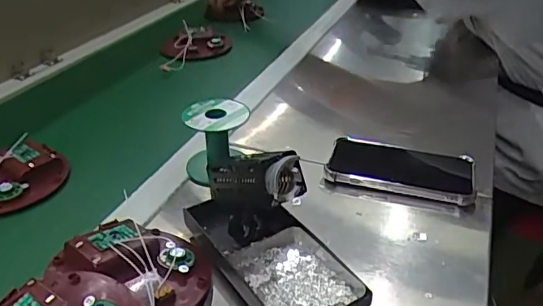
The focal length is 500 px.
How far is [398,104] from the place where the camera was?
3.319 feet

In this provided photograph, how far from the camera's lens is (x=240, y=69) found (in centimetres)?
115.8

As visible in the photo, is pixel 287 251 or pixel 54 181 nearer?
pixel 287 251

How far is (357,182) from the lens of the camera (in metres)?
0.514

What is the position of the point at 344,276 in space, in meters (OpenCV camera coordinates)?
(0.056, 0.095, 0.390)

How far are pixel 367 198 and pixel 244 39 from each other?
0.637m

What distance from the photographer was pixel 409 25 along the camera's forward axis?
1.178m

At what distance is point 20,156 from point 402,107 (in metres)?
0.731

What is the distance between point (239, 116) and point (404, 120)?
0.647 m

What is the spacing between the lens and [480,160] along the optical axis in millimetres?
538

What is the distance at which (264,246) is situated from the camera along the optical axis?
1.356ft

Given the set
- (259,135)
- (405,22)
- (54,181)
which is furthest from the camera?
(405,22)

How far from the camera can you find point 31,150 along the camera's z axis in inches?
21.61

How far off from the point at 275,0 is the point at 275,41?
99 mm

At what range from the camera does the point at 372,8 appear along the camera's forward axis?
1074mm

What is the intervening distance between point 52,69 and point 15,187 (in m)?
0.339

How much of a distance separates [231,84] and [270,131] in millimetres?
588

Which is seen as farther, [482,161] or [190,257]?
[482,161]

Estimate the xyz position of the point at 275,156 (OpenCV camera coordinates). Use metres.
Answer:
(0.003, 0.003, 0.350)

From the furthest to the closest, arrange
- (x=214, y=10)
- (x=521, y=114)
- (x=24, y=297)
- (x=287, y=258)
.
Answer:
(x=214, y=10) → (x=521, y=114) → (x=287, y=258) → (x=24, y=297)

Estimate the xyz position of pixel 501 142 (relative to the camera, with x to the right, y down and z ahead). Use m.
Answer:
(0.376, -0.017, 0.820)

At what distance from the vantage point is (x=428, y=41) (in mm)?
1107

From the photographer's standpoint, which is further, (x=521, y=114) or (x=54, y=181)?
(x=521, y=114)
